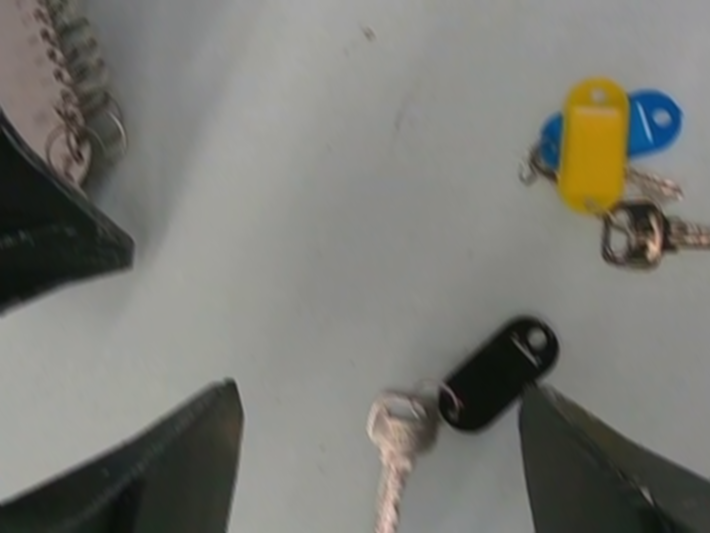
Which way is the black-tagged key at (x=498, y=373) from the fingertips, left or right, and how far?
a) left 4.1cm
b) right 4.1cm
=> b
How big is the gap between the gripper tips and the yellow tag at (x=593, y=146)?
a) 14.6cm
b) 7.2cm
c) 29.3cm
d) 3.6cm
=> a
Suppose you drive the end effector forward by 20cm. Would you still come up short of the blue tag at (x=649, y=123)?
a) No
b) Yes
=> a
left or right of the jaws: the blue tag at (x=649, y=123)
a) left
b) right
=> b
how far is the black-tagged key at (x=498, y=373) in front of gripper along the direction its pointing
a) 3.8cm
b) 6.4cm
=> b
